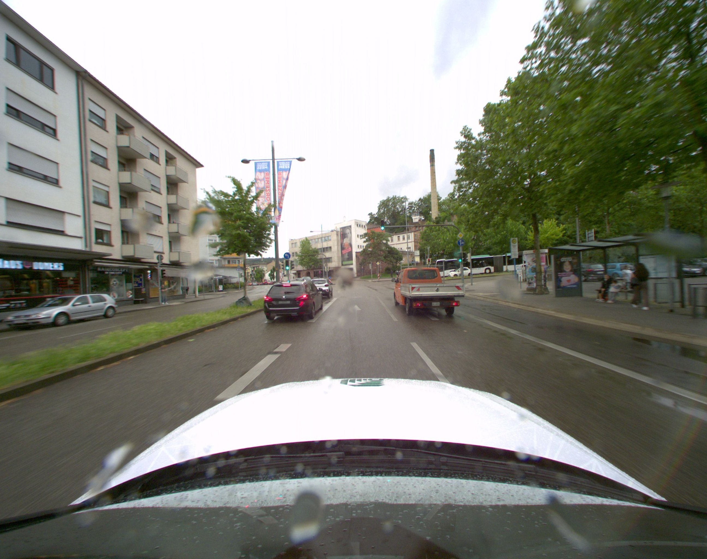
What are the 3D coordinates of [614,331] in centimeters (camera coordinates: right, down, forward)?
(734, 152, 760)

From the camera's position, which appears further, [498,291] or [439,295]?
[498,291]

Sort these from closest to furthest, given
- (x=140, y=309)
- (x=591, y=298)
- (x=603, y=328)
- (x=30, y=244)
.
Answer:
(x=603, y=328), (x=591, y=298), (x=30, y=244), (x=140, y=309)

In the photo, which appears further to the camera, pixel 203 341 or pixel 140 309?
pixel 140 309

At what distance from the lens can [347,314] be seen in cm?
1101

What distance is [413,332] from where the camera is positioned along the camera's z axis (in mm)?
7317

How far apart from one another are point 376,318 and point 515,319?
481cm

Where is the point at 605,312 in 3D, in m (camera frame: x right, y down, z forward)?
(8.46, 1.16, 9.07)

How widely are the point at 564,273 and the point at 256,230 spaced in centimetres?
1659

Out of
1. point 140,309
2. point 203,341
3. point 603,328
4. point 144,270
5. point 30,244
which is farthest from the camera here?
point 144,270

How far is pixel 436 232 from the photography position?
149ft

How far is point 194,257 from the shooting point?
31373 mm

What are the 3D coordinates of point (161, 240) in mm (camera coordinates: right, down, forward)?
(-19130, -3587, 25675)

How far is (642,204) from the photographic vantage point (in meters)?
25.4

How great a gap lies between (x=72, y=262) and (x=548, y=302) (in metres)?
27.4

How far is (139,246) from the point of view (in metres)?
21.3

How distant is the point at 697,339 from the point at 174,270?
32.8m

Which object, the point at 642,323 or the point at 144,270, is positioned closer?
the point at 642,323

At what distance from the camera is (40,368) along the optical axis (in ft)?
14.0

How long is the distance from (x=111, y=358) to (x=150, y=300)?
77.9 ft

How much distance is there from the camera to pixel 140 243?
23.0m

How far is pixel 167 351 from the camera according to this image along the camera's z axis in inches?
236

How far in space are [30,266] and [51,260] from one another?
865 mm
